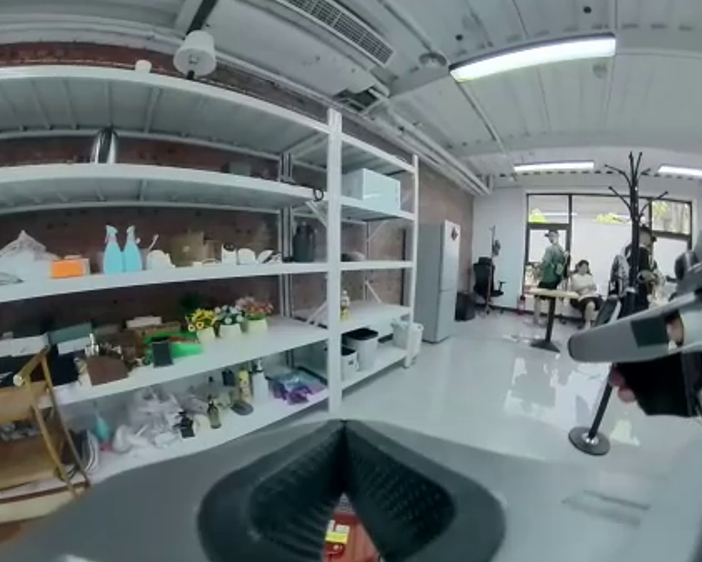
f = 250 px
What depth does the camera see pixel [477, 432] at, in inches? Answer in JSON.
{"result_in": 50.9}
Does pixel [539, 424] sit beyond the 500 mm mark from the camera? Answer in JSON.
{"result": true}
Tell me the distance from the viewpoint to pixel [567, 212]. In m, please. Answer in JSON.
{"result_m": 4.155}
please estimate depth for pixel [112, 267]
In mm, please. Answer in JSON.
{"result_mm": 760}
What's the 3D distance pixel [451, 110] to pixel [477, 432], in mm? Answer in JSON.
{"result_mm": 3267}
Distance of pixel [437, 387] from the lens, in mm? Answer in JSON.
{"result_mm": 1883}
